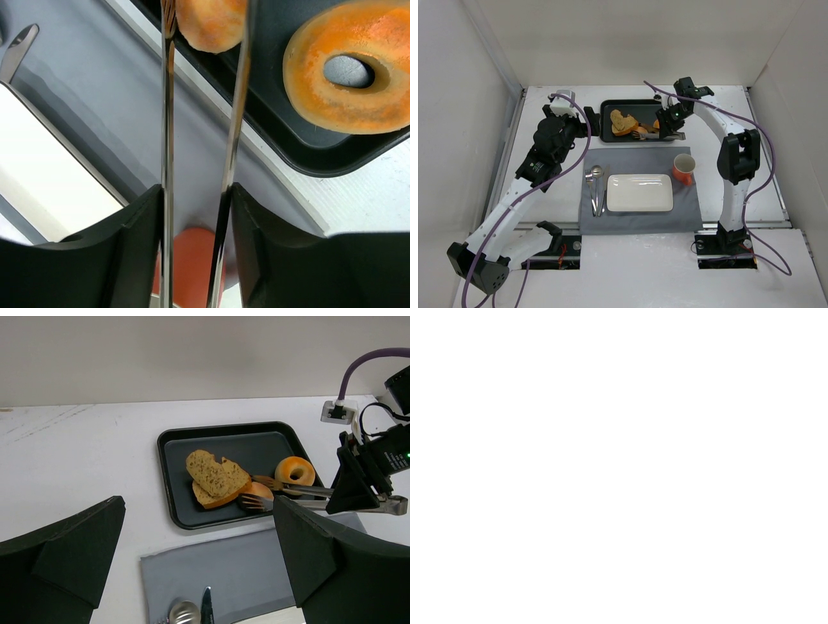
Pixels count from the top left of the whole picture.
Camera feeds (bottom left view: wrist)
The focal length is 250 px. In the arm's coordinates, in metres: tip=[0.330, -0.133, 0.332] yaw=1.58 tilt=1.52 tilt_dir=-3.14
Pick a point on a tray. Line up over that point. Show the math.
Tray: pixel (168, 489)
Going straight down, the gripper lands at: (172, 597)
Offset right in the picture ≈ -0.025 m
Offset up in the picture ≈ 0.189 m
Picture right, in the arm's axes = (cos(yaw), sin(yaw)) = (cos(1.58), sin(1.58)) = (-0.009, 1.000)
Picture up, in the arm's axes = (-sin(yaw), cos(yaw)) = (-1.000, -0.009)
Move = offset right × picture right + offset up × picture up = -0.025 × (-0.009, 1.000) + 0.189 × (-1.000, -0.009) = (-0.189, -0.027) m
New position = tip + move = (0.330, -0.133) + (-0.189, -0.027) = (0.141, -0.160) m
Length of the move = √((-0.189)² + (-0.027)²) = 0.191 m
Lined up to begin with (within 0.02 m)? 0.191 ≥ 0.02, so no
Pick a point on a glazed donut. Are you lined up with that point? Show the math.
Glazed donut: pixel (295, 470)
Going straight down, the gripper lands at: (172, 597)
Offset right in the picture ≈ 0.245 m
Offset up in the picture ≈ 0.254 m
Picture right, in the arm's axes = (cos(yaw), sin(yaw)) = (cos(1.58), sin(1.58)) = (-0.009, 1.000)
Picture up, in the arm's axes = (-sin(yaw), cos(yaw)) = (-1.000, -0.009)
Move = offset right × picture right + offset up × picture up = 0.245 × (-0.009, 1.000) + 0.254 × (-1.000, -0.009) = (-0.256, 0.243) m
New position = tip + move = (0.330, -0.133) + (-0.256, 0.243) = (0.074, 0.110) m
Length of the move = √((-0.256)² + 0.243²) = 0.353 m
Lined up (within 0.02 m)? 0.353 ≥ 0.02, so no
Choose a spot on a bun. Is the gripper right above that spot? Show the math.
Bun: pixel (258, 490)
Going straight down, the gripper lands at: (172, 597)
Offset right in the picture ≈ 0.154 m
Offset up in the picture ≈ 0.192 m
Picture right, in the arm's axes = (cos(yaw), sin(yaw)) = (cos(1.58), sin(1.58)) = (-0.009, 1.000)
Picture up, in the arm's axes = (-sin(yaw), cos(yaw)) = (-1.000, -0.009)
Move = offset right × picture right + offset up × picture up = 0.154 × (-0.009, 1.000) + 0.192 × (-1.000, -0.009) = (-0.193, 0.152) m
New position = tip + move = (0.330, -0.133) + (-0.193, 0.152) = (0.137, 0.019) m
Length of the move = √((-0.193)² + 0.152²) = 0.246 m
Lined up (within 0.02 m)? 0.246 ≥ 0.02, so no
